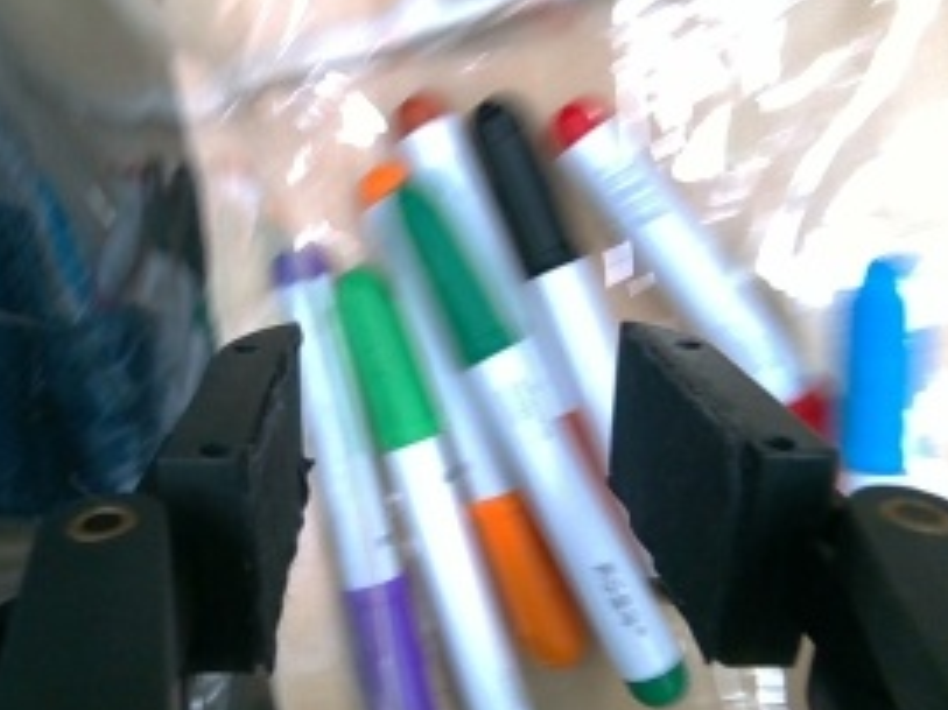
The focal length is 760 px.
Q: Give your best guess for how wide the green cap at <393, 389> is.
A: 0.015 meters
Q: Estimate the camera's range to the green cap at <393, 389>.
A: 0.191 meters
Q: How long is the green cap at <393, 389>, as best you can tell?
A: 0.046 meters
